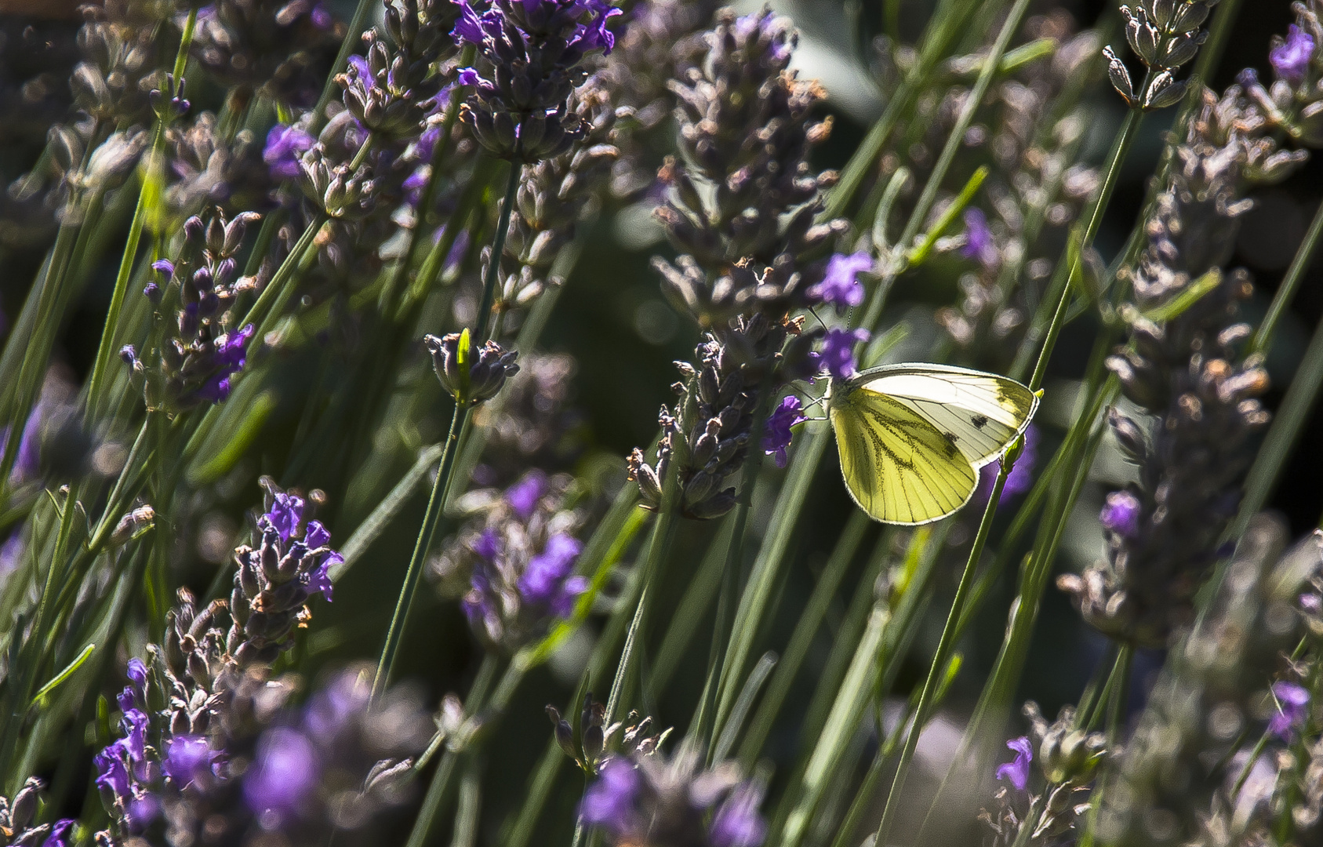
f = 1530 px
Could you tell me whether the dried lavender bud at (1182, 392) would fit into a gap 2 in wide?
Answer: yes
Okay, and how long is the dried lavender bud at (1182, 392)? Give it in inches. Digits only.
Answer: 2.8
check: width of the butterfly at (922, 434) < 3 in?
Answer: yes
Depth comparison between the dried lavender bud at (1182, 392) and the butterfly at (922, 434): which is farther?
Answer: butterfly
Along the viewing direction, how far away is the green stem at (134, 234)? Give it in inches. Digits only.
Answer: 6.7
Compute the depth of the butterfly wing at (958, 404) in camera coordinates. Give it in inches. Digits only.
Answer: 9.0
